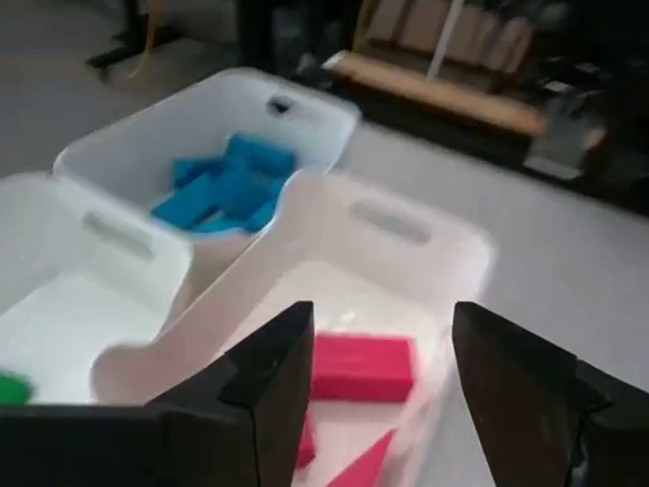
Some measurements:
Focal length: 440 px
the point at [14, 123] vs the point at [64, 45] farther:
point at [64, 45]
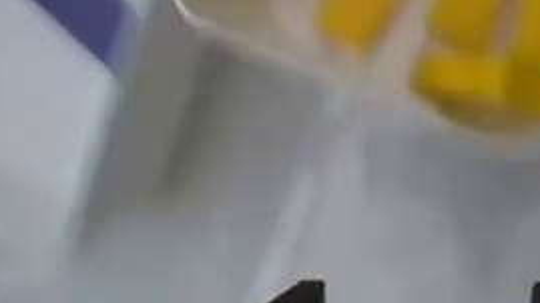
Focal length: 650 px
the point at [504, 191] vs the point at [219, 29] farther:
point at [504, 191]
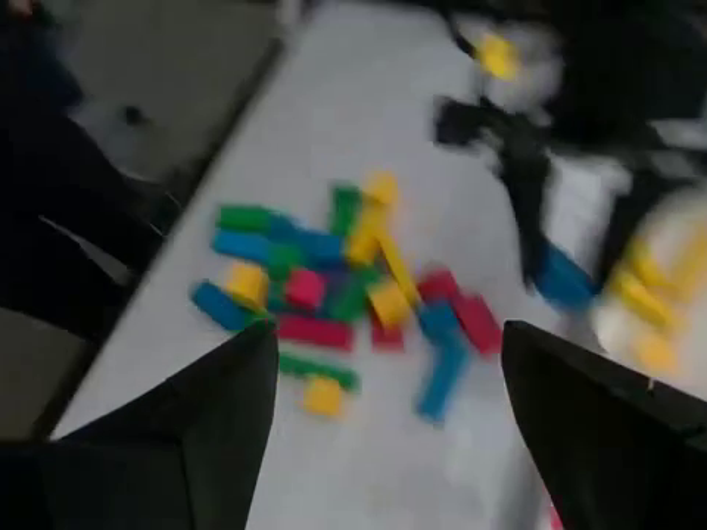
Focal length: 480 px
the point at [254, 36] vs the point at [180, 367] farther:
point at [254, 36]
